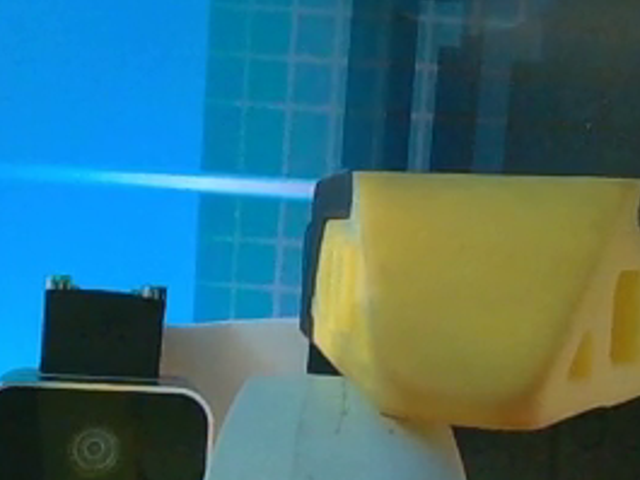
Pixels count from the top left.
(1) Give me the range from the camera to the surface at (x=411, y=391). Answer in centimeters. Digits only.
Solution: 9.1
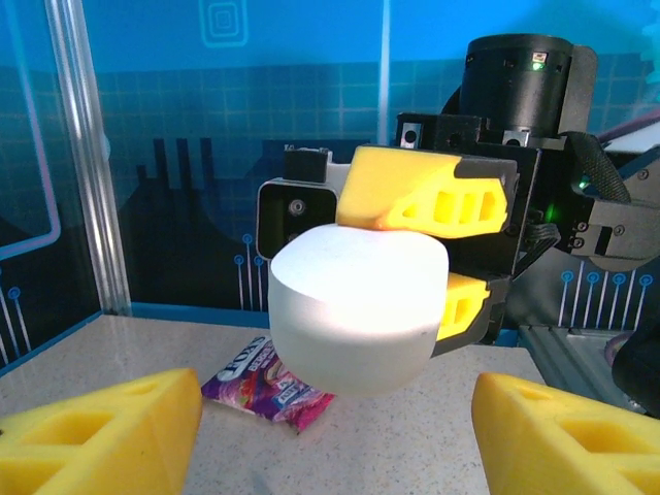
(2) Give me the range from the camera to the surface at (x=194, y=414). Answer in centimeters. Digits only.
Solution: 8.9
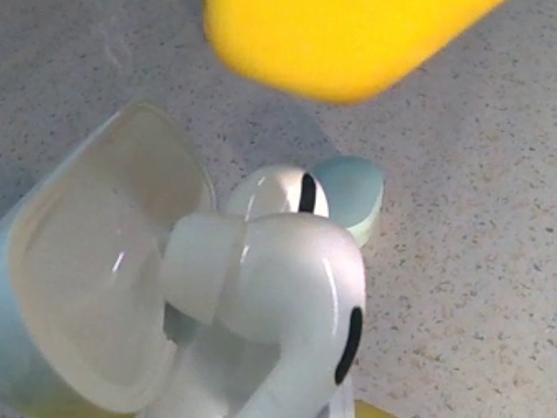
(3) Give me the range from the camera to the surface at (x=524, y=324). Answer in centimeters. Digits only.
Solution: 30.5
